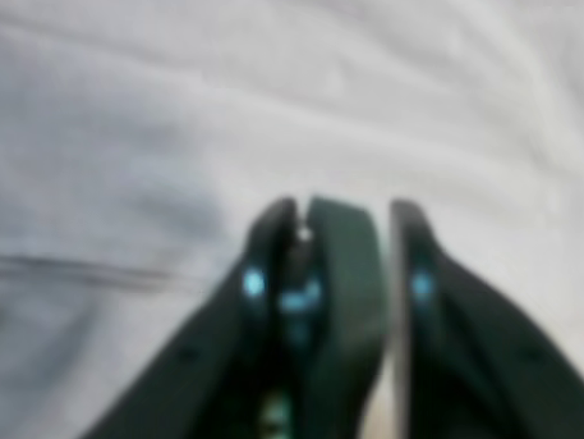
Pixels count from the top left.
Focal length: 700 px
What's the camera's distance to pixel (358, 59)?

16.7 cm

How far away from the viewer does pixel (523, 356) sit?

8.0 cm

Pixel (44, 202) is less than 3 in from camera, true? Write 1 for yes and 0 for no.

0

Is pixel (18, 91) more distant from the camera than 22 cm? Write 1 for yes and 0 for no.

0

